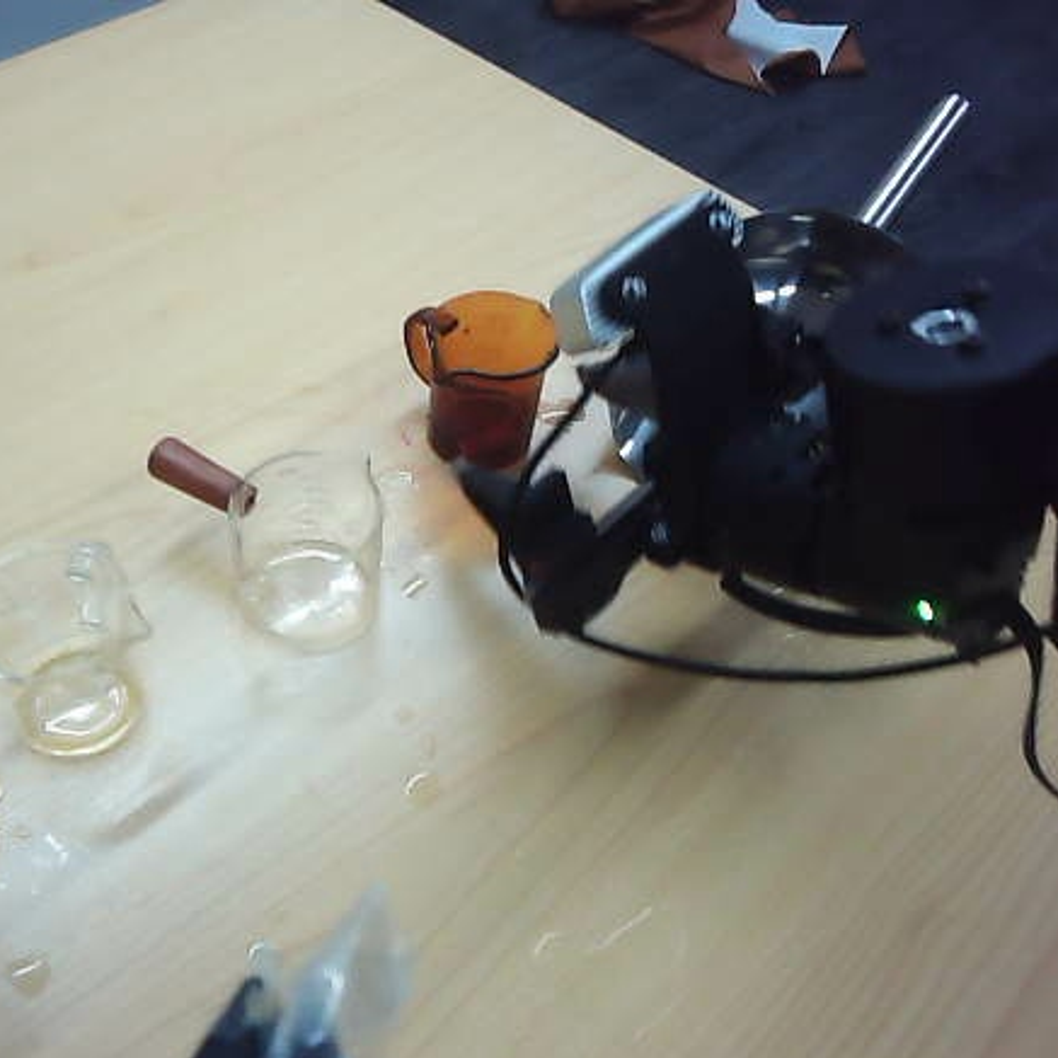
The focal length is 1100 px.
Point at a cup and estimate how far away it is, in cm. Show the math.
Location: (483, 349)
Edge pixels: (468, 293), (512, 464)
Size in the image = sqrt((512 - 468)^2 + (464 - 293)^2) = 177 px
Physical size: about 7.9 cm
Depth = focal length * physical size / size in the image = 1100 * 7.9 / 177 = 49.1 cm
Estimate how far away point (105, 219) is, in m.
0.622
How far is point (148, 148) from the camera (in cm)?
66.7
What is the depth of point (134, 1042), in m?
0.354
